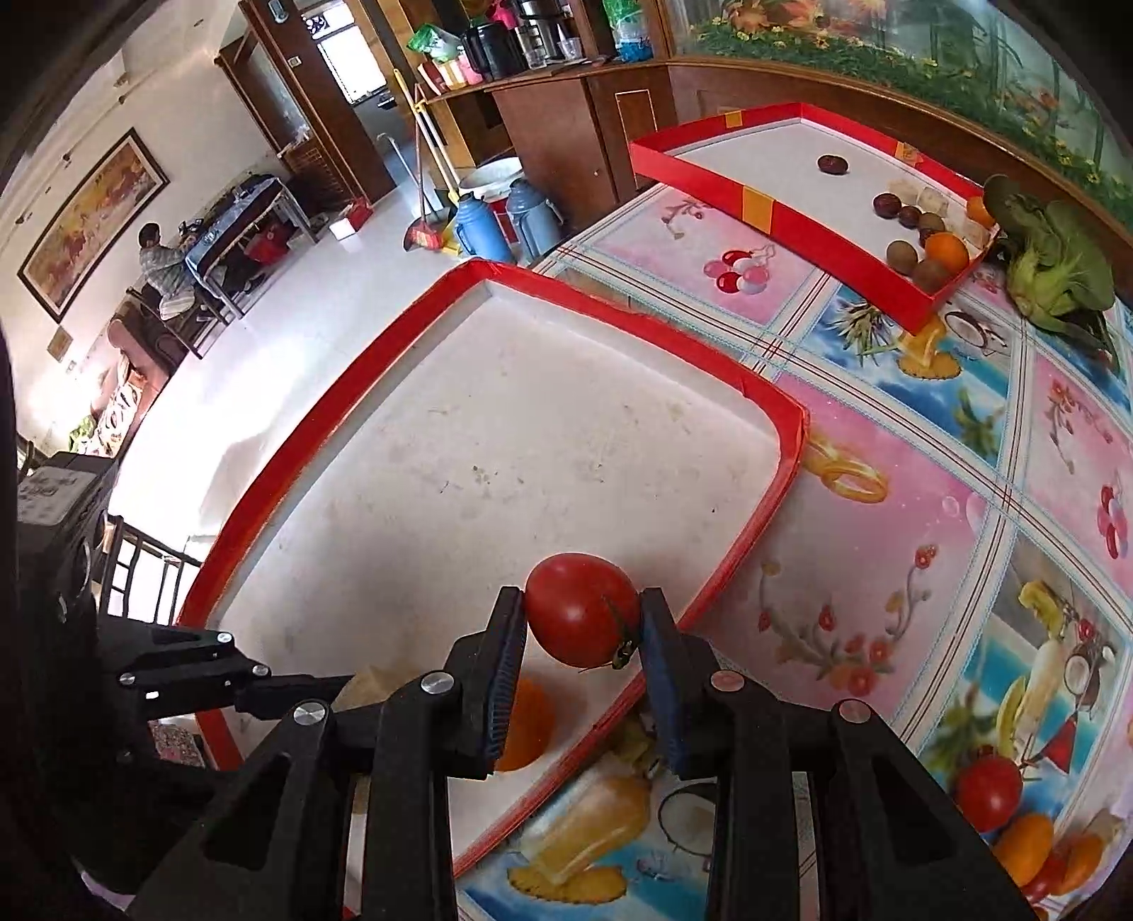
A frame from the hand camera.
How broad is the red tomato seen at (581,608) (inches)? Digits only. 1.1
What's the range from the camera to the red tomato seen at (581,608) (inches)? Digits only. 4.1
